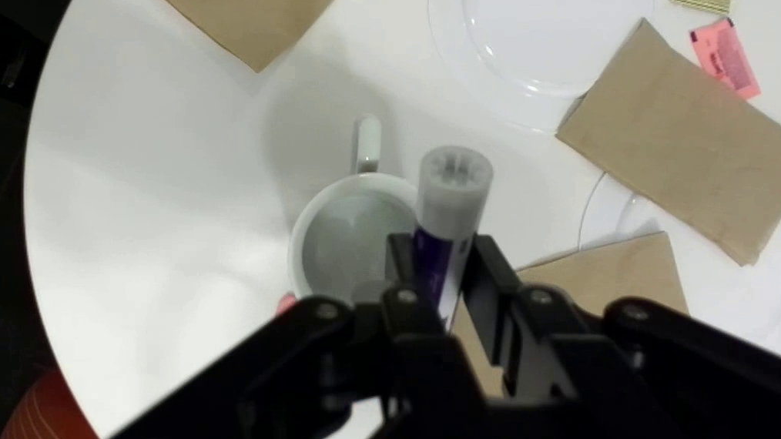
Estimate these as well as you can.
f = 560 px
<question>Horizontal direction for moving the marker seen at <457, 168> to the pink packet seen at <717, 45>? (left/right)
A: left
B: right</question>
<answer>B</answer>
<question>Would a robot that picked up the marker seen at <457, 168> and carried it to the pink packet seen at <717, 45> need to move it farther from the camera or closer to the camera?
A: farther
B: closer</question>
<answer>A</answer>
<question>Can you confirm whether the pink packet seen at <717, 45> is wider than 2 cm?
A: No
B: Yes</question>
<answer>B</answer>
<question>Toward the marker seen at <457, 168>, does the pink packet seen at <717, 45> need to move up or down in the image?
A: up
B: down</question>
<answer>B</answer>
